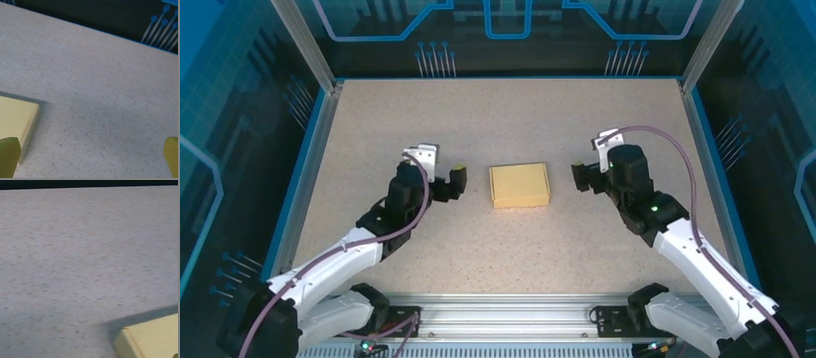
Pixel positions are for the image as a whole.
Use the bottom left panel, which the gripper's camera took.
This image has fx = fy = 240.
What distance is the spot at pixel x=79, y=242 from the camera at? 41.4 centimeters.
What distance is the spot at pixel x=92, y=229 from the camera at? 44.7 centimeters.
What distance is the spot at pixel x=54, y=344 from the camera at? 27.6 centimeters.
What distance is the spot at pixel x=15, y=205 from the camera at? 45.4 centimeters.
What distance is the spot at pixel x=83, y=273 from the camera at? 36.6 centimeters.
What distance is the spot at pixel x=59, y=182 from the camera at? 54.7 centimeters.
